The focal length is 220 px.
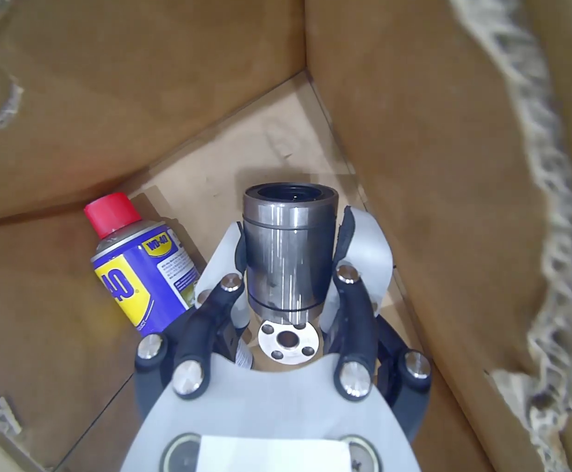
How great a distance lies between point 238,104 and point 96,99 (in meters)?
0.09

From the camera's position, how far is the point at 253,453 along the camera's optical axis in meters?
0.05

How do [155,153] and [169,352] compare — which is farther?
[155,153]

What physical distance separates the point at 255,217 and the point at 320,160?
0.09 metres

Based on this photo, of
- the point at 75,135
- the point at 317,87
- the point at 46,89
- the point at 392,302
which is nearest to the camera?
the point at 46,89

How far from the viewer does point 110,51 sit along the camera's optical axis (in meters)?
0.06

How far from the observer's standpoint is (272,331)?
0.20 m

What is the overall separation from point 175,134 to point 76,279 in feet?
0.42

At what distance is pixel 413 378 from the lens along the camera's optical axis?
67mm

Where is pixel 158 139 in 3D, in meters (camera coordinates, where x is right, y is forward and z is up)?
(-0.088, 0.143, 0.066)

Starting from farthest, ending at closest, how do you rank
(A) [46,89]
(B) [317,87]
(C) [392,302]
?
1. (C) [392,302]
2. (B) [317,87]
3. (A) [46,89]

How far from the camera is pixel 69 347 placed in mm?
132

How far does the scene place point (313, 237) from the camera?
0.10 meters

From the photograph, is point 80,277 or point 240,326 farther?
point 80,277

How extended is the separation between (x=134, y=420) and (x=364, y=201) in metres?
0.24

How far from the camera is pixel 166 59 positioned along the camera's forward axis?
0.07m

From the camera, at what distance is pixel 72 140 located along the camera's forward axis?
0.09 meters

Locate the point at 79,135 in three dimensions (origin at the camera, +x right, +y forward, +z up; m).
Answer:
(-0.096, 0.092, 0.046)

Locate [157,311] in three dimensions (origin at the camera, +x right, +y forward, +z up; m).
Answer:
(-0.095, 0.159, -0.055)

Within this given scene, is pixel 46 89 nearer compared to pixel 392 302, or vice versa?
pixel 46 89

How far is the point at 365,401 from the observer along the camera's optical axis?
60 millimetres

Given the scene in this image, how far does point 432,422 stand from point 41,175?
32.3cm

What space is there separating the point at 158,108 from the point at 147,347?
10.9 centimetres
